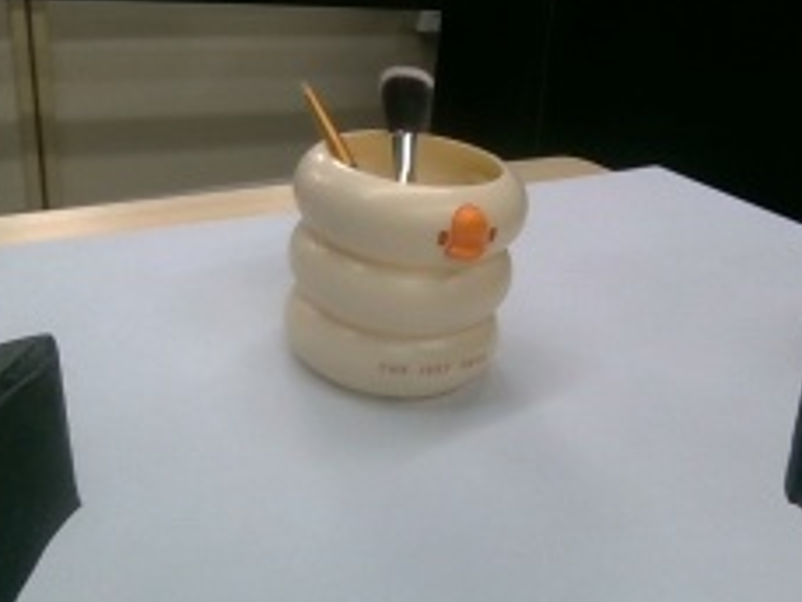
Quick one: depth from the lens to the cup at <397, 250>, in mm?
The camera is 297 millimeters from the cup at <397, 250>.
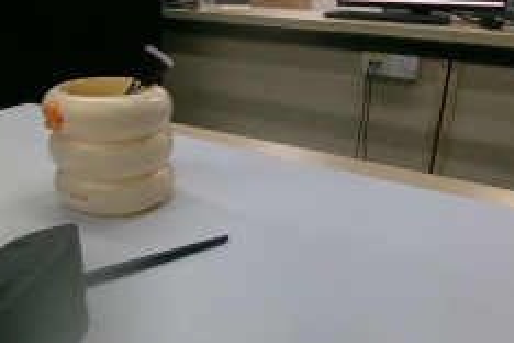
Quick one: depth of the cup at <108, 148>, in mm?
The camera is 367 millimeters from the cup at <108, 148>.
